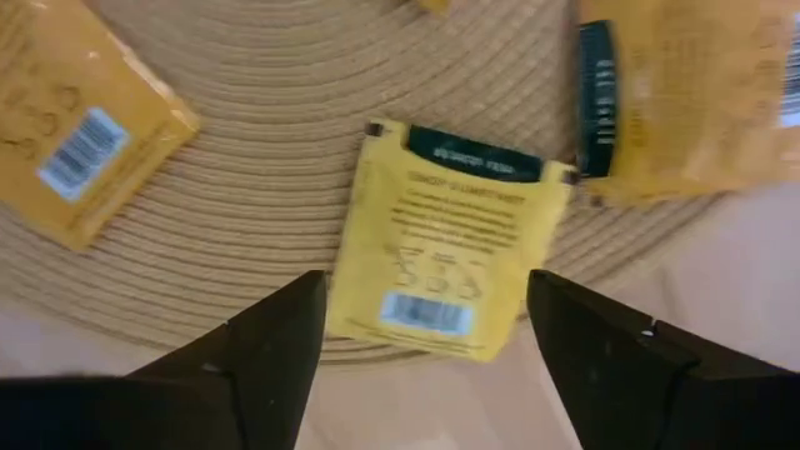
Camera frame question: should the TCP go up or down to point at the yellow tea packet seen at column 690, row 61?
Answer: up
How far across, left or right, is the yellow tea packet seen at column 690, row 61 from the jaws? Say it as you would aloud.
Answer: seven centimetres right
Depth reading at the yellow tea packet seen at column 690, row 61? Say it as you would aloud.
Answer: eleven centimetres
